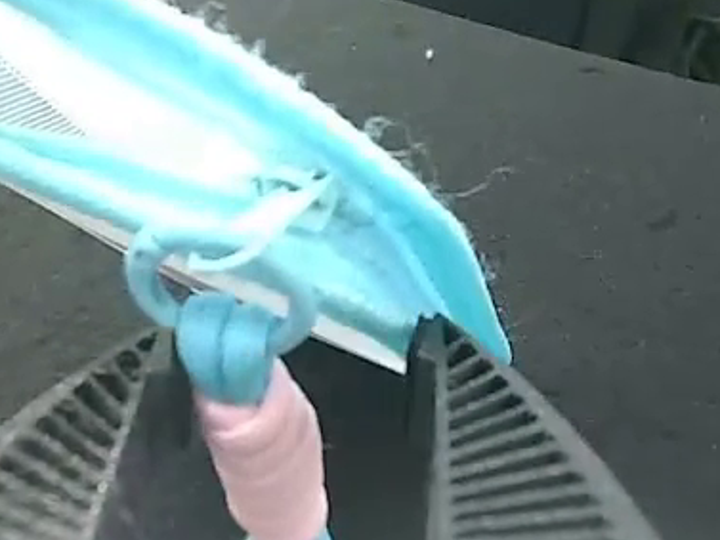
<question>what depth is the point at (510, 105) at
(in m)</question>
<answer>0.39 m</answer>
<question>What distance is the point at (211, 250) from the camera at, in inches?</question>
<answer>5 in</answer>
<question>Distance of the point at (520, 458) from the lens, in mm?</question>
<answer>103 mm</answer>
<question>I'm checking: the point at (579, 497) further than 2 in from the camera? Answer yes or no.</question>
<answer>yes</answer>
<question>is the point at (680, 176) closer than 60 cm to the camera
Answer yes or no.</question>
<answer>yes</answer>
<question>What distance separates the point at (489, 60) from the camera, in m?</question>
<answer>0.42 m</answer>
